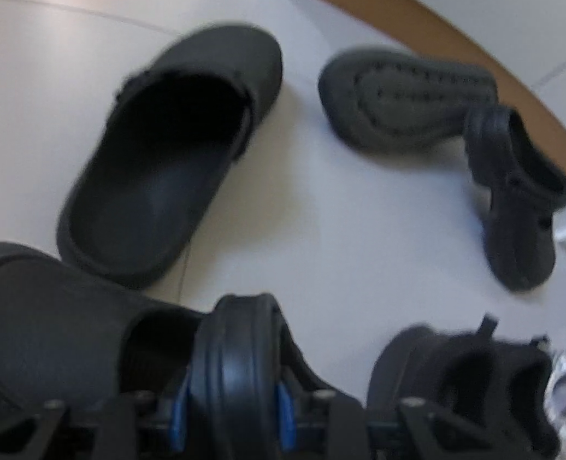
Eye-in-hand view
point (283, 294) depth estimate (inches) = 13.5
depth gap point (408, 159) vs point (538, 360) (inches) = 6.7
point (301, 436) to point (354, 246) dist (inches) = 12.5
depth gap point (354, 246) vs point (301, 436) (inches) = 12.1
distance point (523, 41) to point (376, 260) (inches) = 19.4
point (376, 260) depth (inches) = 15.9
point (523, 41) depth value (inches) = 21.2
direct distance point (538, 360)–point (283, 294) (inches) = 10.3
